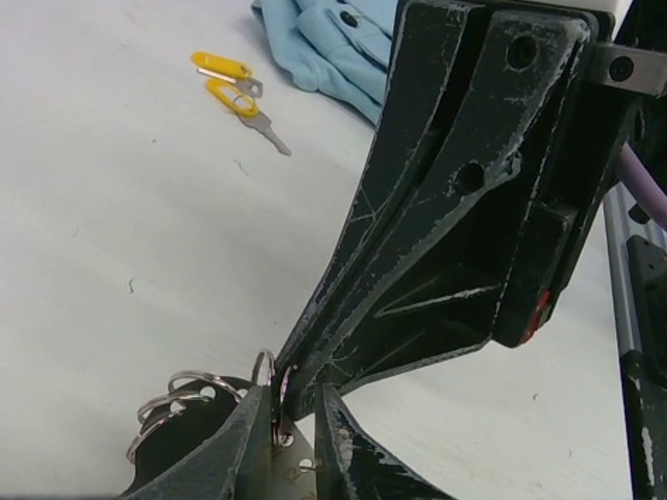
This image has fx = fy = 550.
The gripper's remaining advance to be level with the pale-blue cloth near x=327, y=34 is 41 centimetres.
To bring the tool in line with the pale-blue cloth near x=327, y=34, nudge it right.
